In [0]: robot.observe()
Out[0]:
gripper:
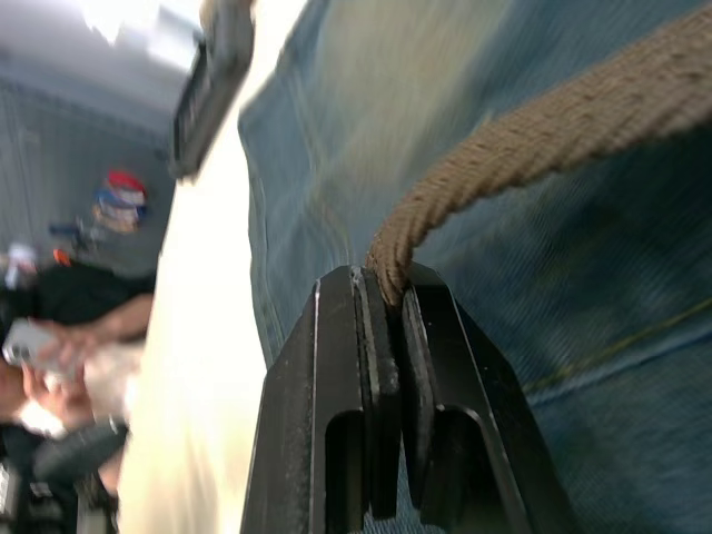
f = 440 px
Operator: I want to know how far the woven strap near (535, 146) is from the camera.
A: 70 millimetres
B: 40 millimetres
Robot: A
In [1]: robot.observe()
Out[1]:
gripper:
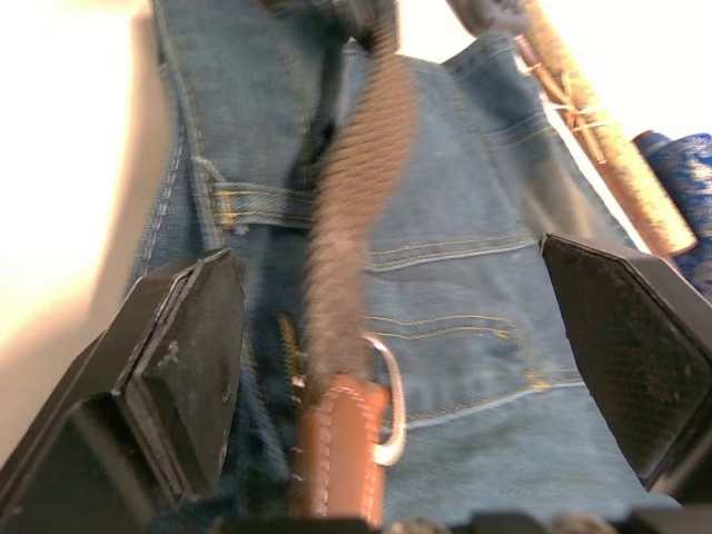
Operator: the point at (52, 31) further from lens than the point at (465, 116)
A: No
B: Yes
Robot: A
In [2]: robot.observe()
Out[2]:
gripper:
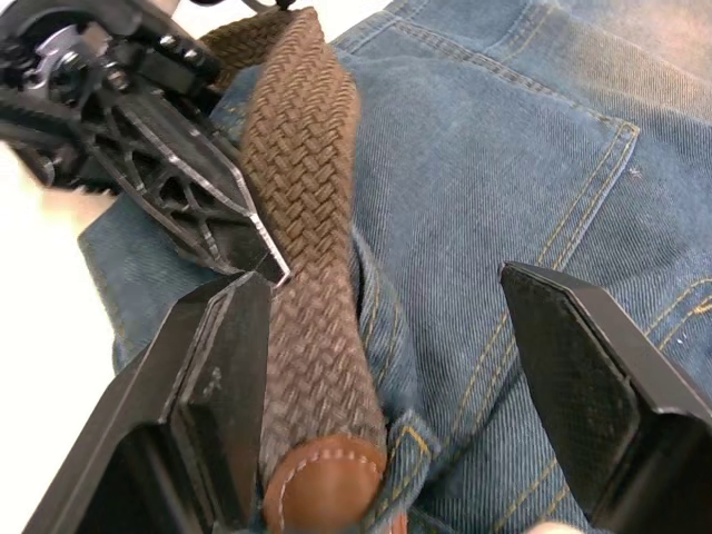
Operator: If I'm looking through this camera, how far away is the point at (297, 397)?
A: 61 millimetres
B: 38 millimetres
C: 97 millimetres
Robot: C
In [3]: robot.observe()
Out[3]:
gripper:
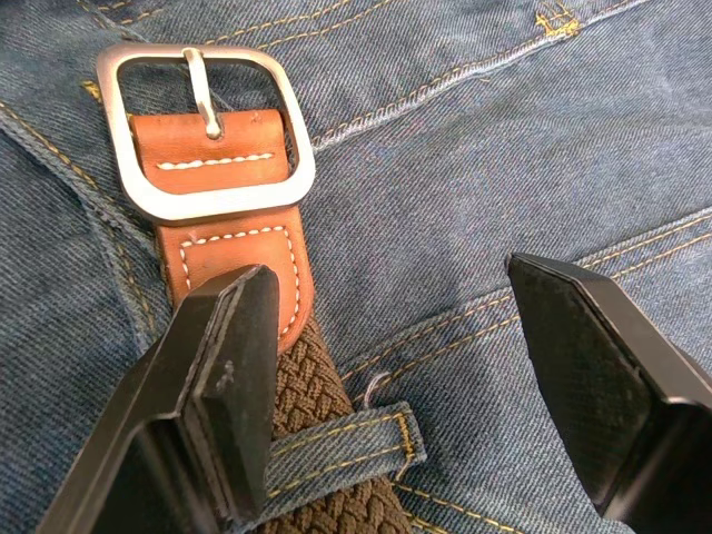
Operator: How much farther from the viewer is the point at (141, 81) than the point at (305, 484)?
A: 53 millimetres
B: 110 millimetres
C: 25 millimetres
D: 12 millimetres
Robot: C
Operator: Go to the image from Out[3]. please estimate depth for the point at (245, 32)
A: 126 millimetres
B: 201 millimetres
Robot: A
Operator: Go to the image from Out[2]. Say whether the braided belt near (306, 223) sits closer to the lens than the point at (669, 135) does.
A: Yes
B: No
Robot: A
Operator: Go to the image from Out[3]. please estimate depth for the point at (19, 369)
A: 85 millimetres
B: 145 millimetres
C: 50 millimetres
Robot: A
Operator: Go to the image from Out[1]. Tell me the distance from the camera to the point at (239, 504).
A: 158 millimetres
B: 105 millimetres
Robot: B
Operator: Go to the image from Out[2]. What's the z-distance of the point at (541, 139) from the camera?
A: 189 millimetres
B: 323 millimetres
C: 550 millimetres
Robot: A
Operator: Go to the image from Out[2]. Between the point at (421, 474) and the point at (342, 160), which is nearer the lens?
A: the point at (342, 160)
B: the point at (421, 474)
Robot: B
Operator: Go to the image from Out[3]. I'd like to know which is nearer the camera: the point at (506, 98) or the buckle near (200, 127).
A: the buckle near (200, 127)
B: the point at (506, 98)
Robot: A
